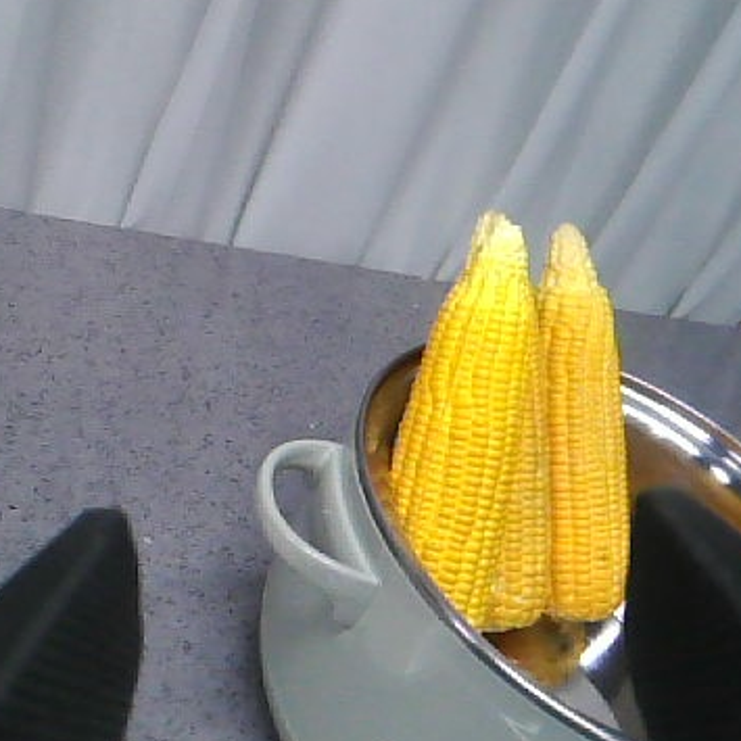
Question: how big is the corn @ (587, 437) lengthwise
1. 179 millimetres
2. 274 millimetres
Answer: 1

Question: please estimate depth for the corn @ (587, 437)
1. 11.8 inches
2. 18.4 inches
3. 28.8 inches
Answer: 2

